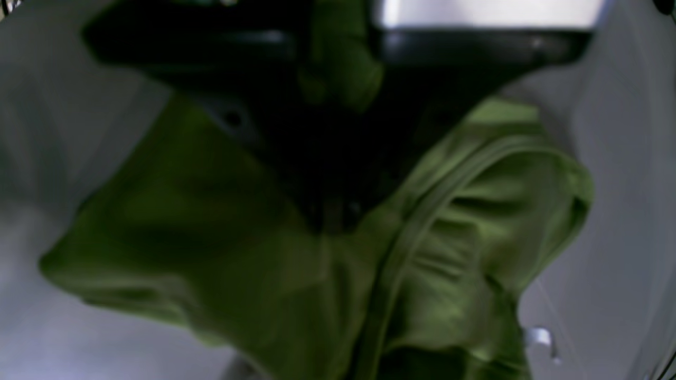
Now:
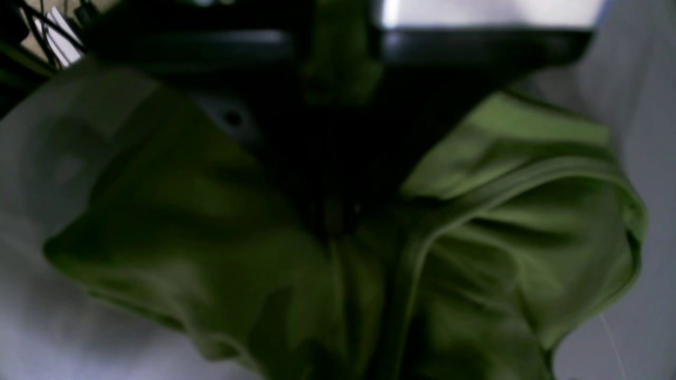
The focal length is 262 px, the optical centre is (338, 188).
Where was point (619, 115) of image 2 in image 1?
[546, 91]
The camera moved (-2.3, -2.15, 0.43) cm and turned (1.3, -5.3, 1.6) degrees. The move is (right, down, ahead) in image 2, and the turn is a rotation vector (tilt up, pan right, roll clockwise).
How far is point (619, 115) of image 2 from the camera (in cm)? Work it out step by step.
In image 1: (546, 91)
Lens distortion: too large to triangulate
Estimated depth ~ 19.5 cm
